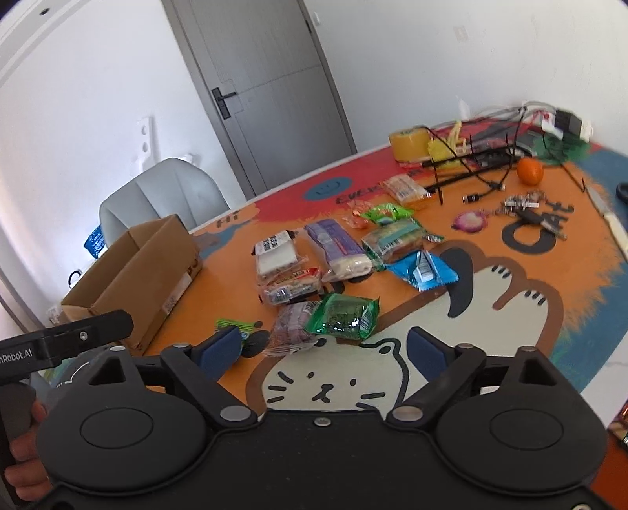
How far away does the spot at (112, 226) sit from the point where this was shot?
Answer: around 82.1 centimeters
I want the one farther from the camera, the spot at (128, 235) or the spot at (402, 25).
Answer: the spot at (402, 25)
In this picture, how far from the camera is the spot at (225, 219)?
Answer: around 60.1 centimeters
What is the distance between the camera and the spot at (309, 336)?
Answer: around 24.9 centimeters
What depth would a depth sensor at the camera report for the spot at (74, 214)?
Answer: around 164.8 centimeters
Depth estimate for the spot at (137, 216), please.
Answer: around 90.3 centimeters
